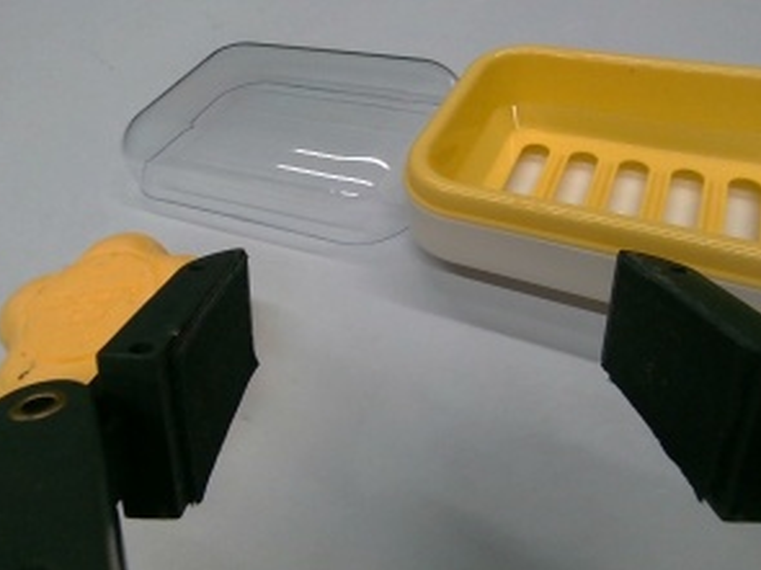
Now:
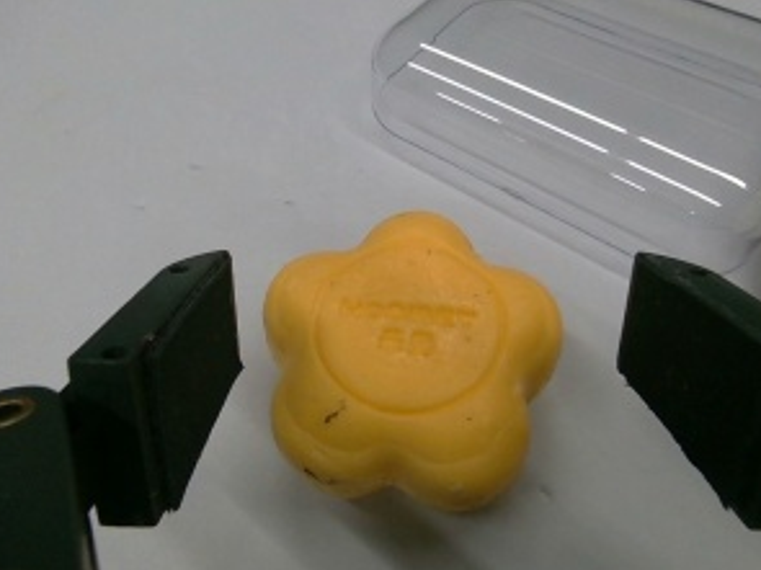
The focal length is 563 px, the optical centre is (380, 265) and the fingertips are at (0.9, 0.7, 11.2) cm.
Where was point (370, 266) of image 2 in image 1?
[71, 274]
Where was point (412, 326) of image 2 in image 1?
[93, 305]
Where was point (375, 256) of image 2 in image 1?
[77, 266]
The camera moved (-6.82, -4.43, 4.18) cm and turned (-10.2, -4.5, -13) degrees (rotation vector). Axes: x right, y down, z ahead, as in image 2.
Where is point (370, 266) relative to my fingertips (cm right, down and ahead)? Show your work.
In image 1: (71, 274)
Lens distortion: small
Corrected for the turn = (71, 274) rotated by (10.2, 4.5, 13) degrees = (137, 111)
Shift in x = 137 - 370 = -233 px
Pixels from centre = 137 - 380 = -243 px
Depth = (focal length * move right - pixels from centre * move ahead) / shift = (563 * (-6.82) - (-243) * 4.18) / (-233) = (-3839.66 - (-1015.74)) / (-233) = -2823.92 / (-233) = 12.1 cm
Right of the camera = (x - centre x) * depth / focal length = (370 - 380) * 12.1 / 563 = -0.2 cm
Down from the camera = (y - centre y) * depth / focal length = (266 - 265) * 12.1 / 563 = 0.0 cm
From the fingertips = (right, down, depth) - fingertips = (-0.2, 0.0, 12.1) - (0.9, 0.7, 11.2) = (-1.1, -0.7, 0.9) cm
Between the fingers? maybe
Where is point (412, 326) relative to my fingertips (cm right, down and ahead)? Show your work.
In image 1: (93, 305)
Lens distortion: small
Corrected for the turn = (93, 305) rotated by (10.2, 4.5, 13) degrees = (153, 146)
Shift in x = 153 - 412 = -259 px
Pixels from centre = 153 - 380 = -227 px
Depth = (focal length * move right - pixels from centre * move ahead) / shift = (563 * (-6.82) - (-227) * 4.18) / (-259) = (-3839.66 - (-948.86)) / (-259) = -2890.8 / (-259) = 11.2 cm
Right of the camera = (x - centre x) * depth / focal length = (412 - 380) * 11.2 / 563 = 0.6 cm
Down from the camera = (y - centre y) * depth / focal length = (326 - 265) * 11.2 / 563 = 1.2 cm
From the fingertips = (right, down, depth) - fingertips = (0.6, 1.2, 11.2) - (0.9, 0.7, 11.2) = (-0.3, 0.5, 0.0) cm
Between the fingers? yes
